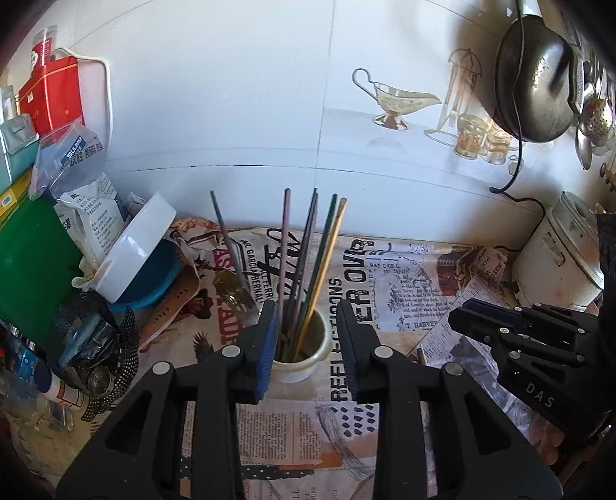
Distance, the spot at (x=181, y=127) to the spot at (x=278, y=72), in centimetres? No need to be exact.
16 cm
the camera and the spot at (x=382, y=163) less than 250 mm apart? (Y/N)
N
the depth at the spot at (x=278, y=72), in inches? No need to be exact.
9 in
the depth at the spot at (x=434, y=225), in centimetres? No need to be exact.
41 cm
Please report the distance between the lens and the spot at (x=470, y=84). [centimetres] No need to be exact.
22 cm
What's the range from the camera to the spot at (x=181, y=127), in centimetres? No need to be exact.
28 cm
